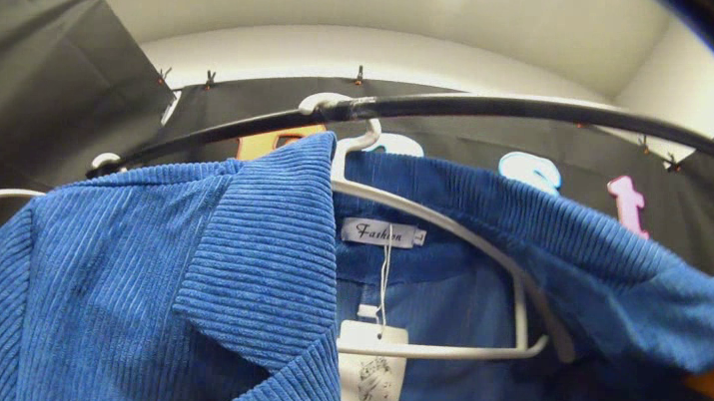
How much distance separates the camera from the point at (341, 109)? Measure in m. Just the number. 0.22
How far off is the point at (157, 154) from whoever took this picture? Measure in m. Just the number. 0.30
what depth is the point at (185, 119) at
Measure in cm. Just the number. 99
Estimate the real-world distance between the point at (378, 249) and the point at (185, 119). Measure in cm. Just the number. 108
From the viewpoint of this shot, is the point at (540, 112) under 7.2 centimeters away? no
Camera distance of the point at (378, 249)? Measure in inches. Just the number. 8
